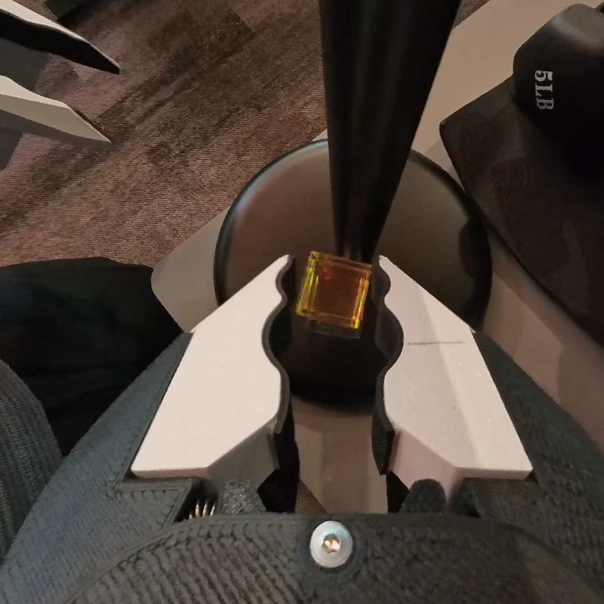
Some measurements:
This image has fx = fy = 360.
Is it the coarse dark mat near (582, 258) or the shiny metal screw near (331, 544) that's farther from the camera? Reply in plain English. The coarse dark mat is further.
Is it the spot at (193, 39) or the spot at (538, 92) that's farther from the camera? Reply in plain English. The spot at (193, 39) is further.
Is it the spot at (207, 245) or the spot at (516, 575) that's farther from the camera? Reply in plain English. The spot at (207, 245) is further.
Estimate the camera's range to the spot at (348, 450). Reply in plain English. Roughly 12.5 inches.
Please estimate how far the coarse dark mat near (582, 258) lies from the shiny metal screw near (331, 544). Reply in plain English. Roughly 14.2 inches in a straight line.
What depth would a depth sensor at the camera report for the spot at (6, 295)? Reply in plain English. The camera is 11.9 inches from the spot at (6, 295).
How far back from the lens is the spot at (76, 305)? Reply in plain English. Estimated at 13.0 inches.
